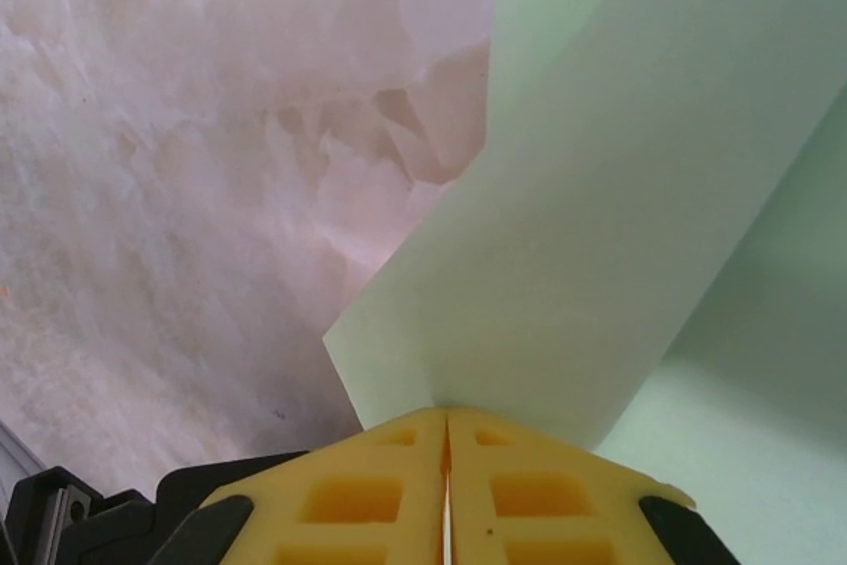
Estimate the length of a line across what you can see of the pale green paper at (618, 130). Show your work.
Actual span ~ 4.2 cm
Edges: (539, 72), (747, 225)
Apparent span = sqrt((747 - 539)**2 + (225 - 72)**2) = 258 px
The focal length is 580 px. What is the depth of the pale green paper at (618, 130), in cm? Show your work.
Depth = focal length * actual span / apparent span = 580 * 4.2 / 258 = 9.4 cm
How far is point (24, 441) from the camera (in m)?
0.44
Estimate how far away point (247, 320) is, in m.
0.19
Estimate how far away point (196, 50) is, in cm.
16.4
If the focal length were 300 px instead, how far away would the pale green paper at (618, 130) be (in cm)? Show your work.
Depth = focal length * actual span / apparent span = 300 * 4.2 / 258 = 4.9 cm
